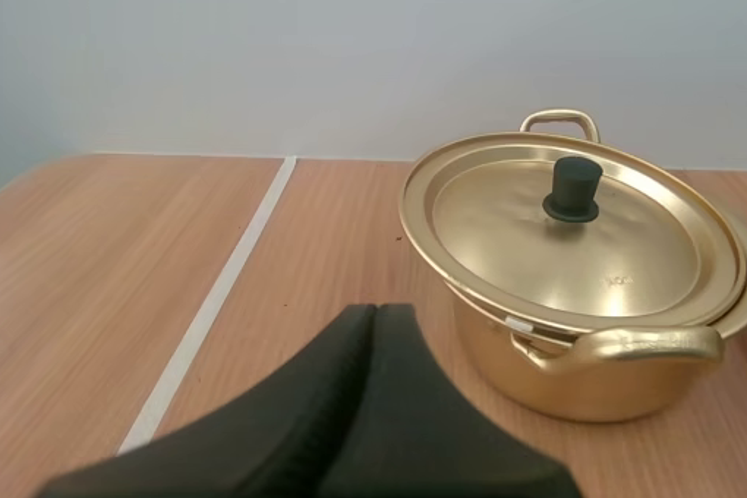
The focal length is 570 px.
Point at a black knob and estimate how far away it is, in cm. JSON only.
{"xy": [576, 176], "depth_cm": 27.1}
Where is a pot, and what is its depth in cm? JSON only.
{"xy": [602, 283], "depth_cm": 24.7}
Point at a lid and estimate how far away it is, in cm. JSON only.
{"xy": [560, 232], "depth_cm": 27.5}
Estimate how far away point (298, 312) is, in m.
0.33
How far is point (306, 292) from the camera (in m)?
0.35
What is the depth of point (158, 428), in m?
0.26
